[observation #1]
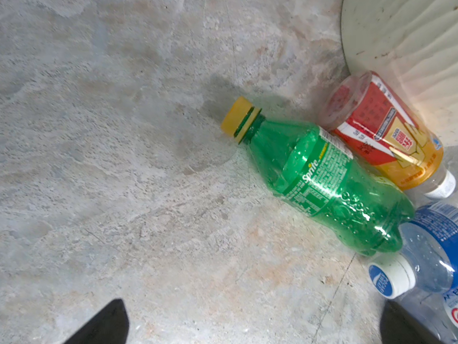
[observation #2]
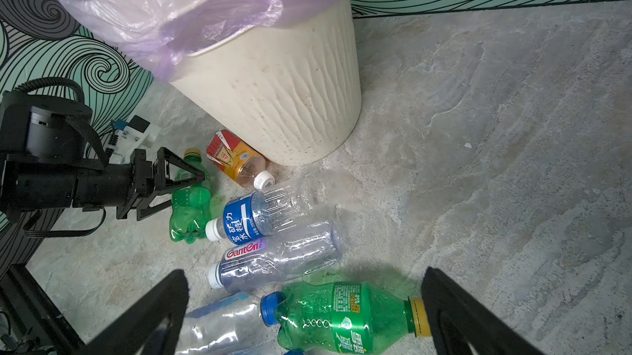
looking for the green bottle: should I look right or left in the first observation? right
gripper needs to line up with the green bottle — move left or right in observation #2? left
